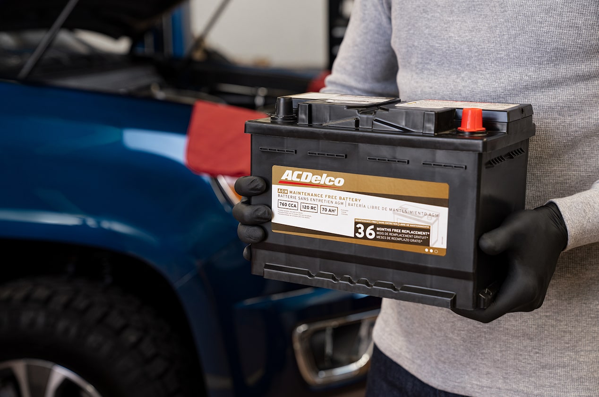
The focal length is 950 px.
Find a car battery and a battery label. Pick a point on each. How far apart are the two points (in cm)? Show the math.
Car battery: at (389, 193), depth ≈ 111.5 cm
Battery label: at (360, 209), depth ≈ 113.1 cm
Difference in the image plane ≈ 3.7 cm
Depth difference = 113.1 - 111.5 = 1.6 cm
Distance = √(difference in the image plane² + depth difference²) = √(3.7² + 1.6²) = 4.0 cm
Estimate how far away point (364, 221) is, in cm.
113.3
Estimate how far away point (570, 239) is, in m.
1.11
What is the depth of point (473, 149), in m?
1.06
